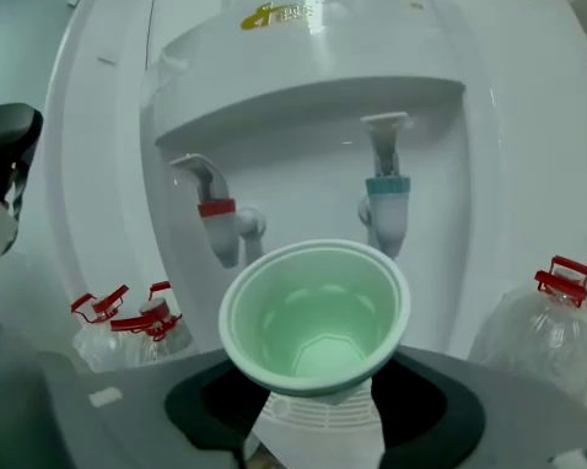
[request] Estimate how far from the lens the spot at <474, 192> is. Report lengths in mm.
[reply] 90
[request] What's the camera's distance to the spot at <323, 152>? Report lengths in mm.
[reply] 137
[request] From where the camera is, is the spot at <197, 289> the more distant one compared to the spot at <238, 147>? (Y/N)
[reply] Y.
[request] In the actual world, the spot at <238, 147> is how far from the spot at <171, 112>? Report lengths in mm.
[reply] 67
